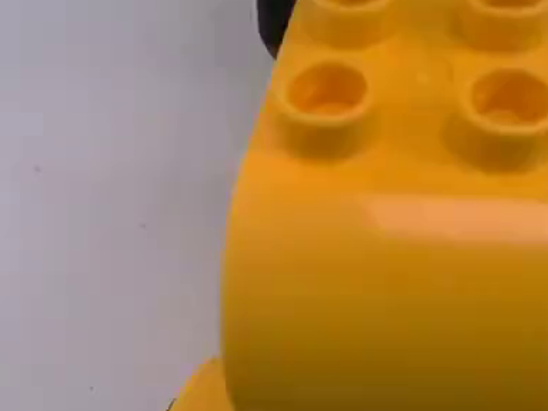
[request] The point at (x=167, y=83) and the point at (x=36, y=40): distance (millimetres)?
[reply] 50 mm
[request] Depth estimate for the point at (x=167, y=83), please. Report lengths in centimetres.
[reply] 17.3 cm
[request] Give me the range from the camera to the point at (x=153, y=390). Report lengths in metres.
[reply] 0.115 m
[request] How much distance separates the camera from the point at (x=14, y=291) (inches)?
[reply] 5.3 in
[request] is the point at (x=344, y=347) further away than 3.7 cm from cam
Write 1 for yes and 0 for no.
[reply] 1
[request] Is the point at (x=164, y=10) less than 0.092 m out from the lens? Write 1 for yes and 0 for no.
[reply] 0
